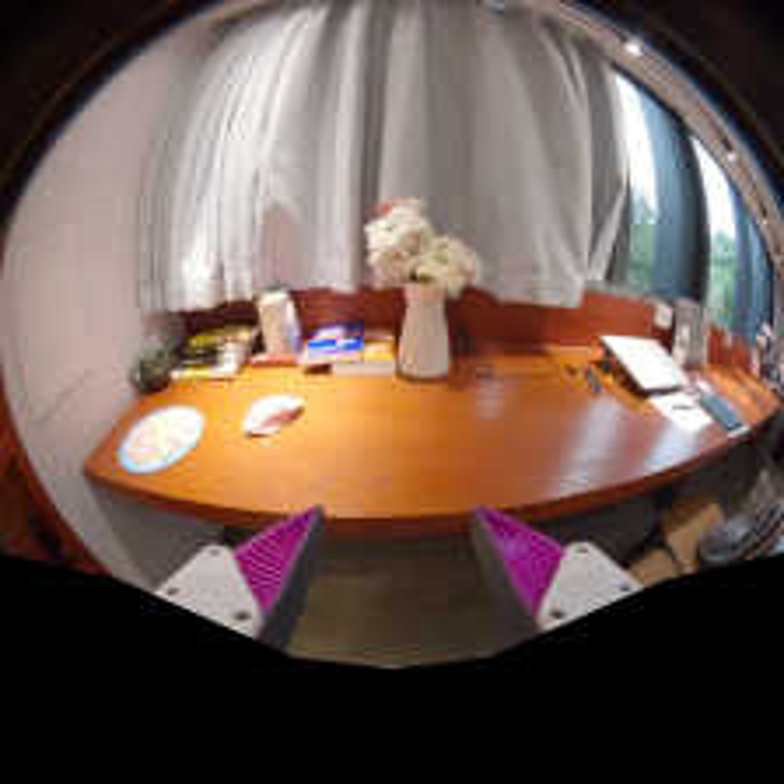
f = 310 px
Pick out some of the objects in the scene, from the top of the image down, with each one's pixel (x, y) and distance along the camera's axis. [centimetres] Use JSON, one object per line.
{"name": "white flower bouquet", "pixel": [404, 246], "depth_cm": 52.4}
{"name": "clear plastic bottle", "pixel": [292, 330], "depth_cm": 72.4}
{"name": "book", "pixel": [222, 334], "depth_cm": 72.4}
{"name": "book", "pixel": [379, 344], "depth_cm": 76.5}
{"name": "book", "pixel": [334, 344], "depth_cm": 73.3}
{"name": "white flower vase", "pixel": [425, 351], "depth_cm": 66.9}
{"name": "book", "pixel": [190, 351], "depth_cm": 70.5}
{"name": "dark green mug", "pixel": [152, 372], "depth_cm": 60.5}
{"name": "white computer mouse", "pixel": [264, 414], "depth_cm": 51.7}
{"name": "round patterned placemat", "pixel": [169, 435], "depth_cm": 48.4}

